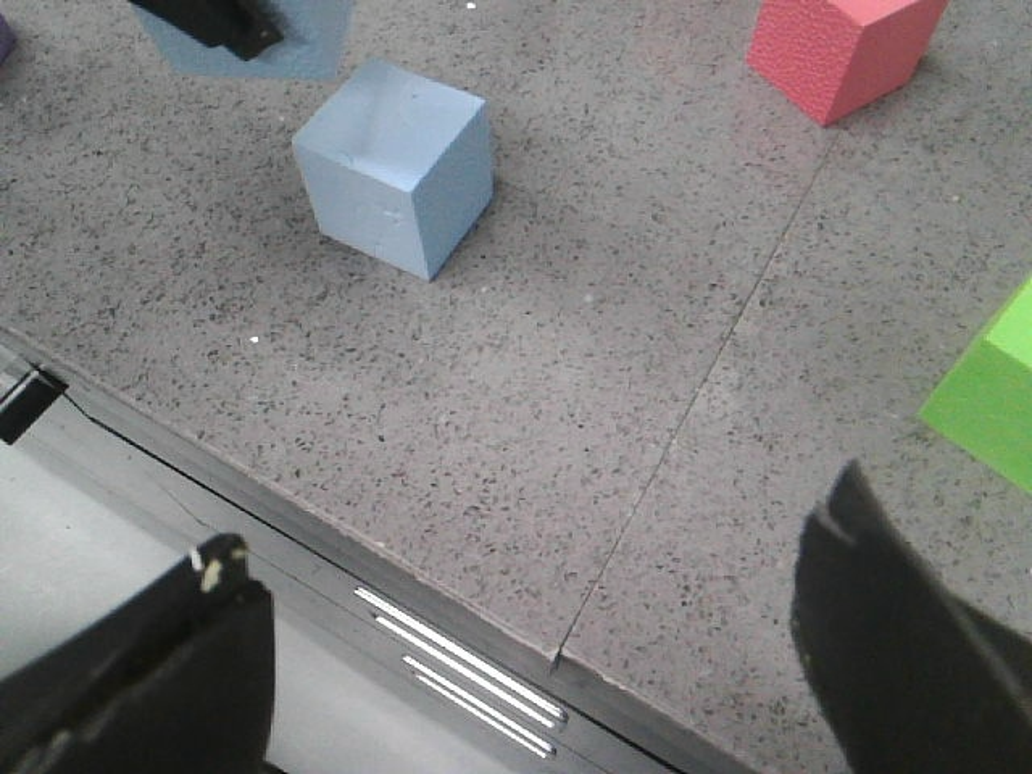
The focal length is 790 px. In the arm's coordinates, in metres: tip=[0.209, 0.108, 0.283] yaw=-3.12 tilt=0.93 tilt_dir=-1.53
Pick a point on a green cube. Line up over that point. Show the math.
Green cube: at (979, 407)
Going straight down, the gripper lands at: (544, 751)
Error right in the picture ≈ 0.162 m
Error up in the picture ≈ 0.110 m
Picture right, in the arm's axes = (cos(yaw), sin(yaw)) = (cos(-3.12), sin(-3.12)) = (-1.000, -0.022)
Picture up, in the arm's axes = (-sin(yaw), cos(yaw)) = (0.022, -1.000)
Move = error right × picture right + error up × picture up = 0.162 × (-1.000, -0.022) + 0.110 × (0.022, -1.000) = (-0.160, -0.114) m
New position = tip + move = (0.209, 0.108) + (-0.160, -0.114) = (0.049, -0.006) m
Distance to move = √((-0.160)² + (-0.114)²) = 0.196 m
Lined up already (within 0.02 m)? 0.196 ≥ 0.02, so no
